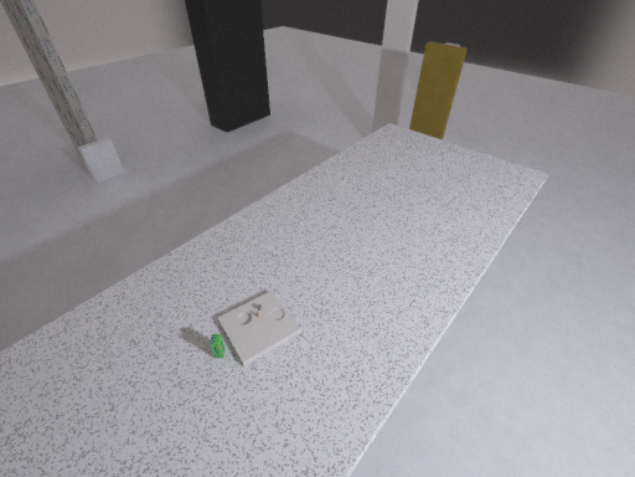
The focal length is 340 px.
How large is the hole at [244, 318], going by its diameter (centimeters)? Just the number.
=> 3.1
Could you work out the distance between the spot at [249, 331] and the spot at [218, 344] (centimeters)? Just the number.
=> 7.5
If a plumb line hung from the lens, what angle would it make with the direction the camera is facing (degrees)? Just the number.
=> 48
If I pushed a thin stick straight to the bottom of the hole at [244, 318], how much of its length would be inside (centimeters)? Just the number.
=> 0.7
